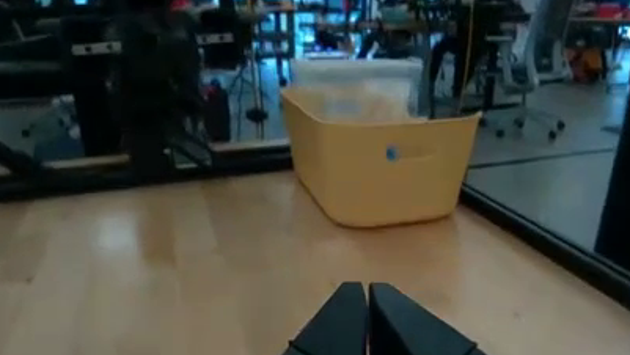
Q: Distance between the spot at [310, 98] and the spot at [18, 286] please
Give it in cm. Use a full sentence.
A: The real-world distance between the spot at [310, 98] and the spot at [18, 286] is approximately 44.0 centimeters.
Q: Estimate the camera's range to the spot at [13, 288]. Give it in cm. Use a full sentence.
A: The distance between the lens and the spot at [13, 288] is 45.1 centimeters.
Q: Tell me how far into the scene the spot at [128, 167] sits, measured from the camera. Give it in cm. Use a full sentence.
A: By my estimate, the spot at [128, 167] is 73.1 centimeters from the camera.
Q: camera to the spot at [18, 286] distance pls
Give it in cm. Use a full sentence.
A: The distance between the camera and the spot at [18, 286] comes out to 45.4 centimeters.
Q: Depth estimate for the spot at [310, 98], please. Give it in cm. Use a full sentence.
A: Along the camera's viewing axis, the spot at [310, 98] is 73.6 centimeters out.
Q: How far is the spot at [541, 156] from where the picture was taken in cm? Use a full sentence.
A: The z-distance from the camera to the spot at [541, 156] is 352.2 centimeters.
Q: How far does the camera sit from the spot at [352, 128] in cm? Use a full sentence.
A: Measured from the camera, the spot at [352, 128] is 50.1 centimeters away.
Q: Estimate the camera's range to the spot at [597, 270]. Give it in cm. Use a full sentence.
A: Looking through the camera, the spot at [597, 270] is about 43.6 centimeters away.
